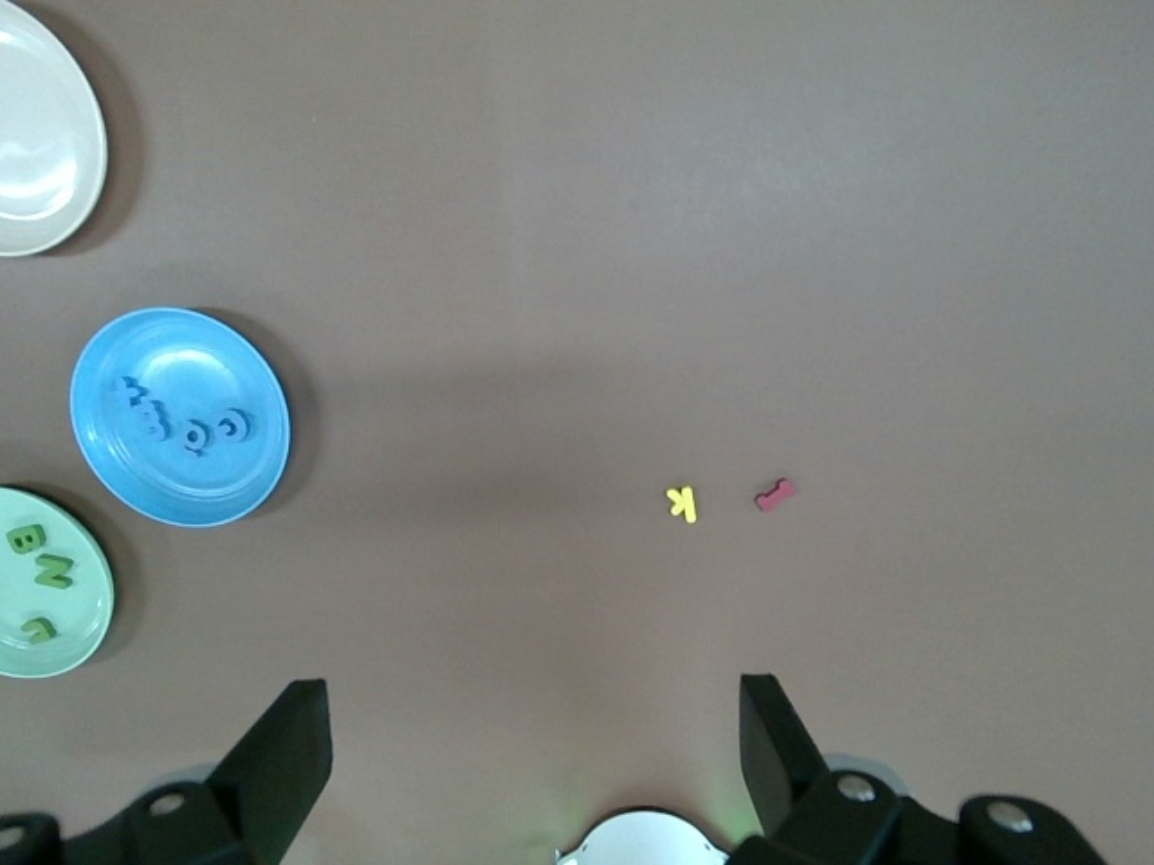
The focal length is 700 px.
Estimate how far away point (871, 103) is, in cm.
53.8
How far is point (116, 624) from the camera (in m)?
0.699
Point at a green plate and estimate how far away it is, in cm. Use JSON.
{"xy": [58, 599], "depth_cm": 68.0}
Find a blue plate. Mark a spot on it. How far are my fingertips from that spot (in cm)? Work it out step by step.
Where the fingertips would meet: pixel (535, 689), depth ≈ 16.4 cm
Blue plate: pixel (177, 404), depth ≈ 62.4 cm
Ahead = object depth − fingertip depth = 62.4 − 16.4 = 46.0 cm
Right of the fingertips ≈ -35.3 cm
Down from the fingertips ≈ -8.8 cm
Total distance = √(ahead² + right² + down²) = √(46.0² + (-35.3)² + (-8.8)²) = 58.6 cm
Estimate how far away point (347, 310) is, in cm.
60.4
